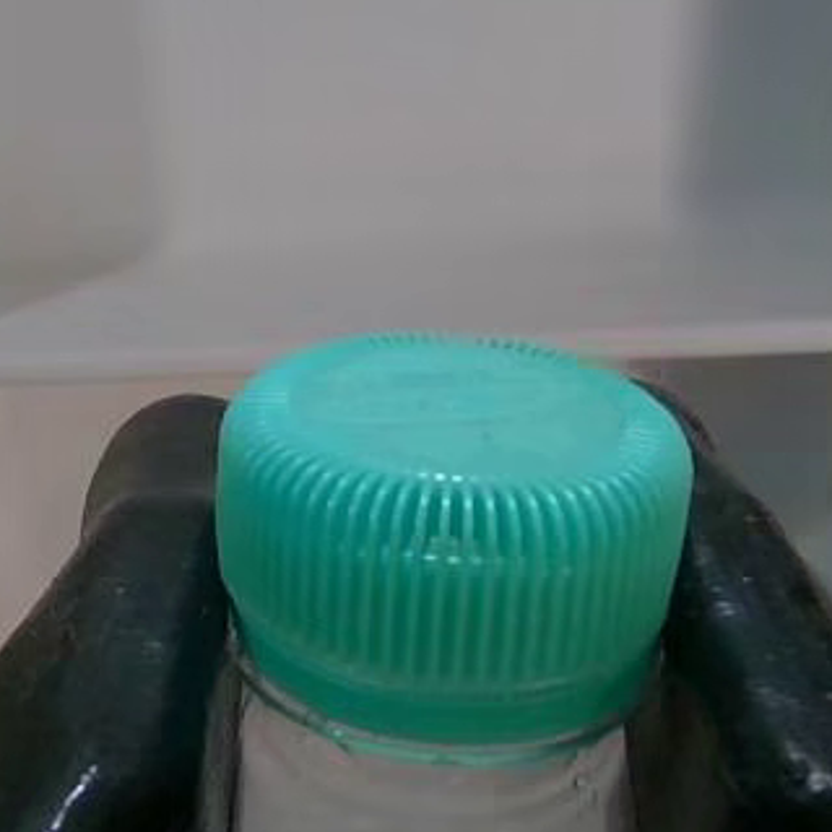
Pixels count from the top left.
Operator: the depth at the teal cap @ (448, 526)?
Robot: 6 cm.
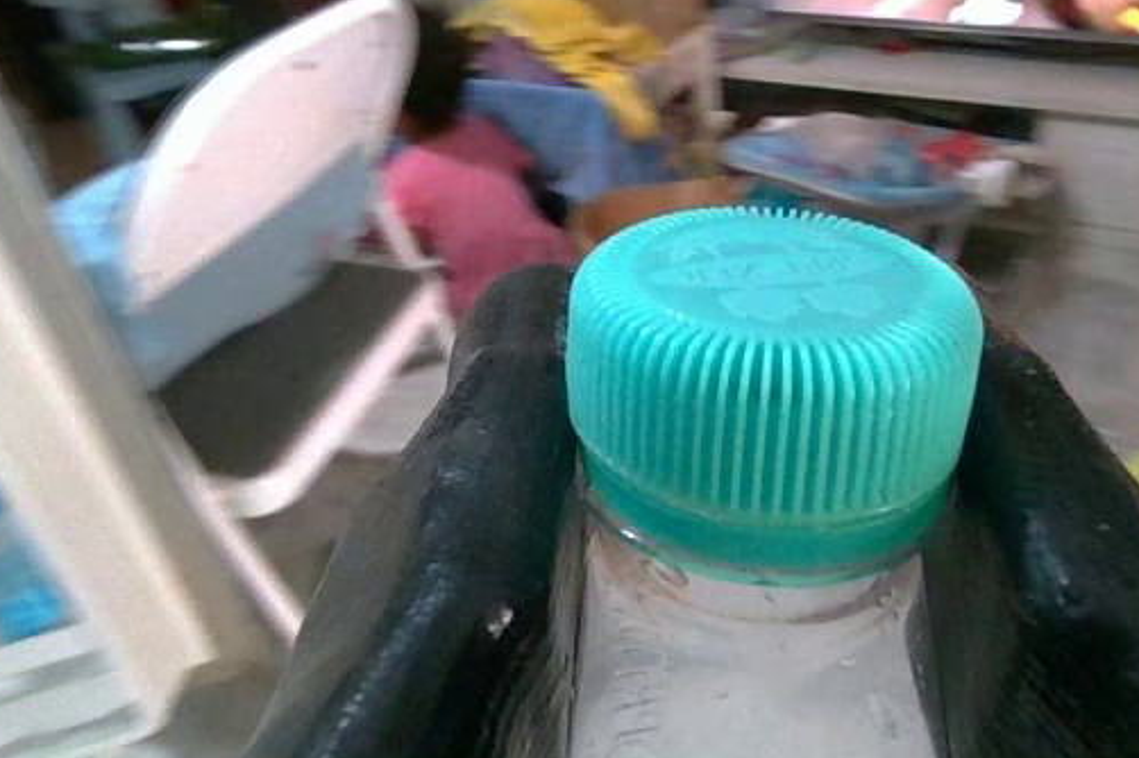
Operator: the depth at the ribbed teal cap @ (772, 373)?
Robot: 6 cm.
